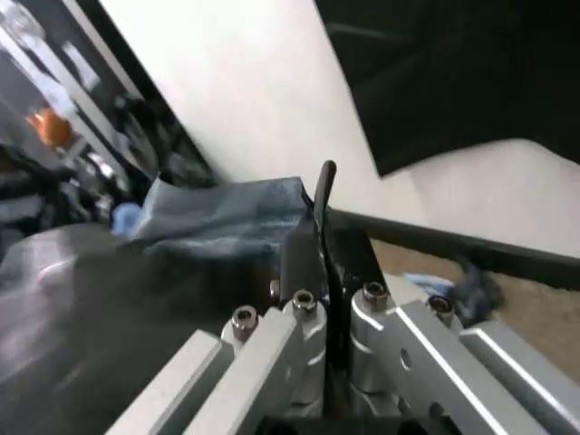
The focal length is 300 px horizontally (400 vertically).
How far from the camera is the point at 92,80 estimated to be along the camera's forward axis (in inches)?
39.46

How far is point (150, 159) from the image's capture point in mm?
1018

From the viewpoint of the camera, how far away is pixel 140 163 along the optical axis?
1024 mm

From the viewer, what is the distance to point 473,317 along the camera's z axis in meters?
0.433

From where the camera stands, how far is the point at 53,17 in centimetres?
91.7

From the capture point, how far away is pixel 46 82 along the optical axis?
930 mm

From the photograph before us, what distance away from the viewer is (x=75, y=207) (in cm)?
85.1

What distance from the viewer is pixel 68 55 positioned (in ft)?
3.122
